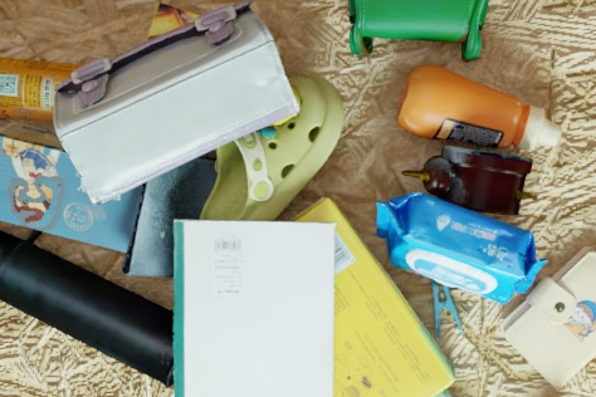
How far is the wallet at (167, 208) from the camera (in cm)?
108.4
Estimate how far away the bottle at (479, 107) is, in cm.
105.4
